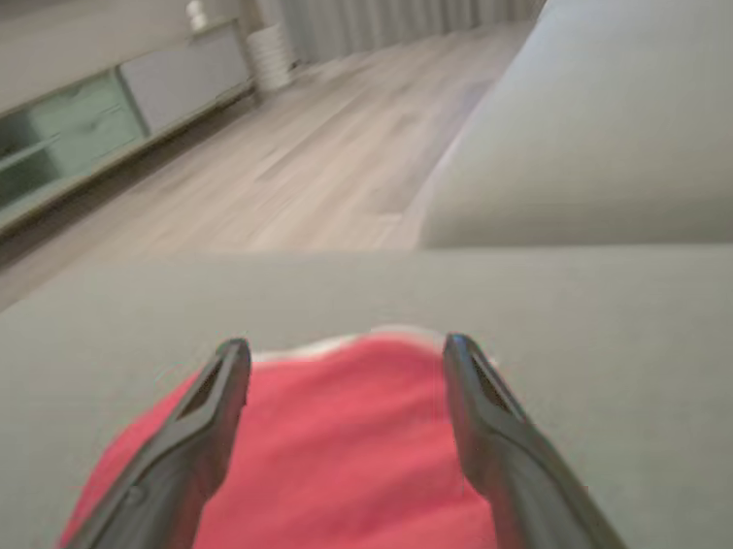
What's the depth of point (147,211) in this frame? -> 187.0 cm
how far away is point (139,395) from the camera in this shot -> 29.3 cm
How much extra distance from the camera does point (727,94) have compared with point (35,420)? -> 20.2 cm
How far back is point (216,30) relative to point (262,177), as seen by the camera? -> 80.3 cm
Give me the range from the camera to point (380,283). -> 34.7 cm
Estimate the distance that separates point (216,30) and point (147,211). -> 132.8 cm
